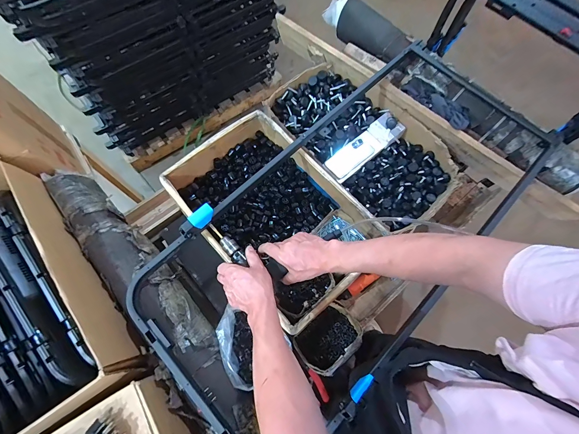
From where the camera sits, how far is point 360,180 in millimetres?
867

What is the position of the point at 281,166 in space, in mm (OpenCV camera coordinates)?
(-23, -153, 834)

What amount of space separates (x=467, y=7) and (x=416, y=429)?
1105 mm

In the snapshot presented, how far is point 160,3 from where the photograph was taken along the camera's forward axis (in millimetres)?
1059

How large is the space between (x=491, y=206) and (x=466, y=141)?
0.718 ft

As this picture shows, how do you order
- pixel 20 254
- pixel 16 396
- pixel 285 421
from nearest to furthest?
pixel 285 421
pixel 16 396
pixel 20 254

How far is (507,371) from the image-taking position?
285 millimetres

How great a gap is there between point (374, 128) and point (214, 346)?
783 millimetres

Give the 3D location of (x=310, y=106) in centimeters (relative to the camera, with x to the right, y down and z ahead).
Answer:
(7.2, -37.4, 93.4)

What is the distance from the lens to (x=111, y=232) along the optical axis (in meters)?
0.659

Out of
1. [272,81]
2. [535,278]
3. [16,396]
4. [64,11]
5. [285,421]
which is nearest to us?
[535,278]

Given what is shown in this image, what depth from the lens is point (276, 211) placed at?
84.2 cm

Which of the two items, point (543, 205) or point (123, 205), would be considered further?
point (123, 205)

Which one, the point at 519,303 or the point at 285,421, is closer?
the point at 519,303

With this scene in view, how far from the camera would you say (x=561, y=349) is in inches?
9.87

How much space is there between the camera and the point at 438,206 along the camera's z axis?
0.755 meters

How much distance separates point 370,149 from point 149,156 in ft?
4.433

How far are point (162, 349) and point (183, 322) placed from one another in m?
0.067

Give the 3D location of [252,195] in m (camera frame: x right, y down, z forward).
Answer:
(-0.113, -0.066, 0.838)

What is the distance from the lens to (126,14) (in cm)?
102.8

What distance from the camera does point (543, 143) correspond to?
74.2 centimetres

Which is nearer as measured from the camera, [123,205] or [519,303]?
[519,303]

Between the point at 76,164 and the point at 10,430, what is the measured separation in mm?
694
